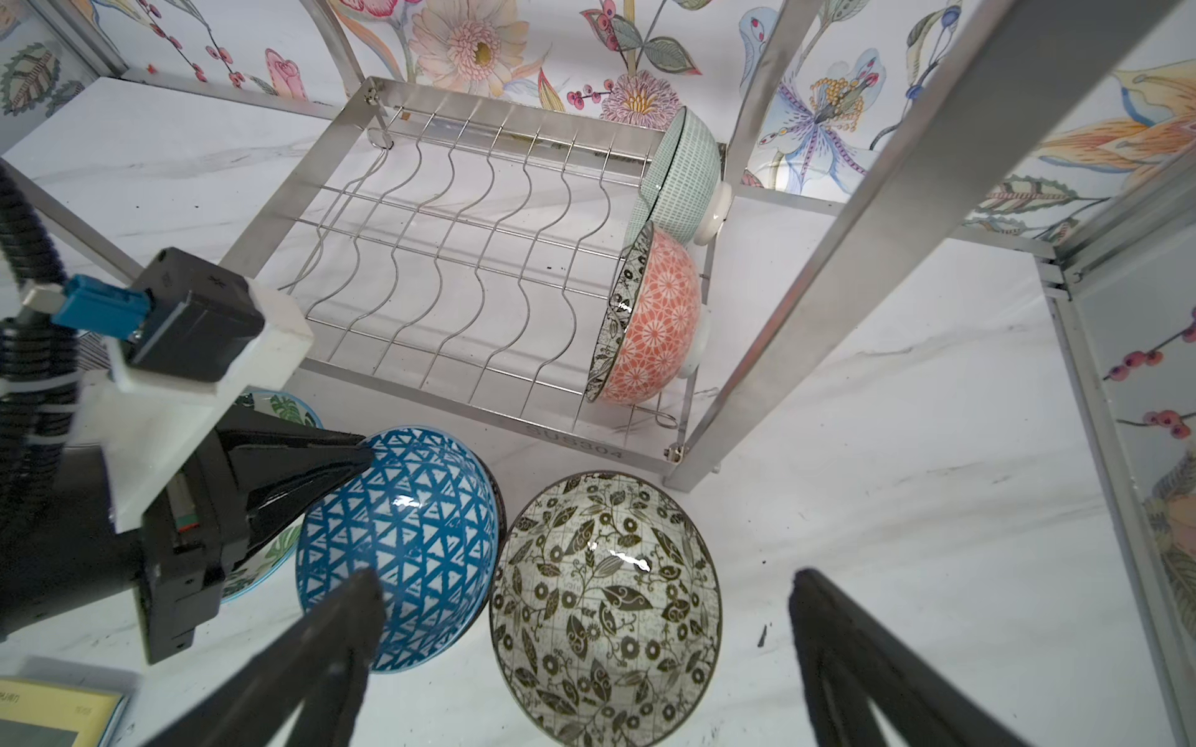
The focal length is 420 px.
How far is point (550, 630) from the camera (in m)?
0.24
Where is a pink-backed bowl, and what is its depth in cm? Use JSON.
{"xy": [654, 309], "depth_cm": 22.0}
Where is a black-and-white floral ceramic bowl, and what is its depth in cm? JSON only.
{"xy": [604, 600], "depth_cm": 25.3}
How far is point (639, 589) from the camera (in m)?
0.25
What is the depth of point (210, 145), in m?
0.48
